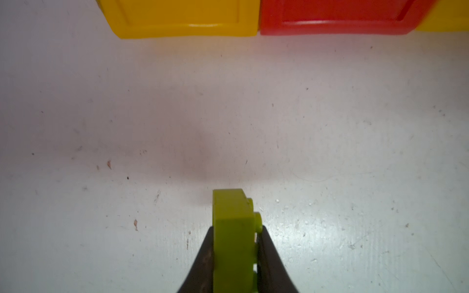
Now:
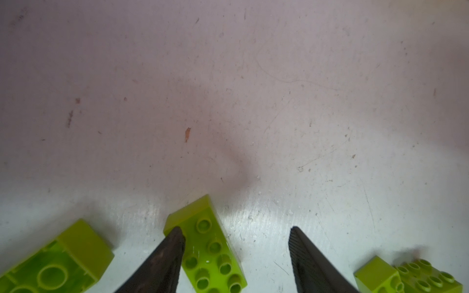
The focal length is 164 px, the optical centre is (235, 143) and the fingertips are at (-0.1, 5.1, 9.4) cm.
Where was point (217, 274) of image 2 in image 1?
out of view
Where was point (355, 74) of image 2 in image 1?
[387, 153]
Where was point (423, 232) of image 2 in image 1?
out of view
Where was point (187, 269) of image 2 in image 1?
out of view
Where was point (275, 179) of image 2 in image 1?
[330, 259]
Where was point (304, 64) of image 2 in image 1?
[334, 162]
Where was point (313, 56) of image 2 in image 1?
[341, 153]
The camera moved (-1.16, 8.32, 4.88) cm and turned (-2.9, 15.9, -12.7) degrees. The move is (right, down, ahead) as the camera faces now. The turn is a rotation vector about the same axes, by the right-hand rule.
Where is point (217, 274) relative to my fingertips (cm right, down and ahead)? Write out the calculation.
In image 1: out of view, so can't triangulate
Depth ≈ 10.9 cm
Right of the camera ≈ -1.2 cm
Down from the camera ≈ 8.1 cm
From the fingertips = (right, down, depth) - fingertips = (-1.2, 8.1, 10.9) - (-0.1, 5.1, 9.4) = (-1.1, 3.0, 1.5) cm
Between the fingers? no
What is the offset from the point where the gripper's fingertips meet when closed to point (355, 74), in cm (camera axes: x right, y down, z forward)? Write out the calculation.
In image 1: (387, 153)
Lens distortion: small
With the camera's turn undone = (387, 153) rotated by (2.9, -15.9, 12.7) degrees = (314, 166)
Parallax in y = 166 - 74 = 92 px
Pixels from centre = 166 - 143 = 23 px
Depth = (focal length * move down - pixels from centre * move ahead) / parallax = (164 * 8.32 - 23 * 4.88) / 92 = (1364.48 - 112.24) / 92 = 1252.24 / 92 = 13.6 cm
Right of the camera ≈ 9.9 cm
Down from the camera ≈ -5.4 cm
From the fingertips = (right, down, depth) - fingertips = (9.9, -5.4, 13.6) - (-0.1, 5.1, 9.4) = (10.0, -10.5, 4.2) cm
Between the fingers? no
